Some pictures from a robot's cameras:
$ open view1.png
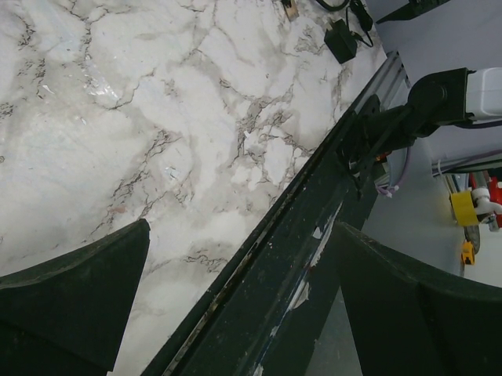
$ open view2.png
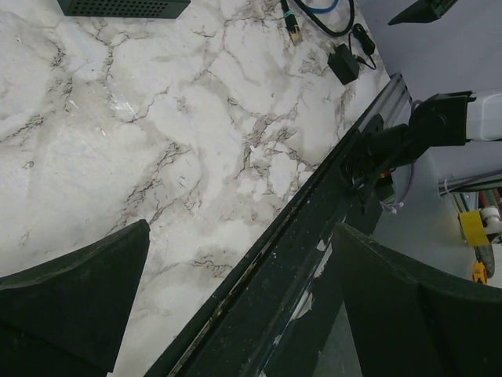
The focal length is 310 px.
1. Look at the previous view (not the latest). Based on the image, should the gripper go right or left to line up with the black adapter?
right
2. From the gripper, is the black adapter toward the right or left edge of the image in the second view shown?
right
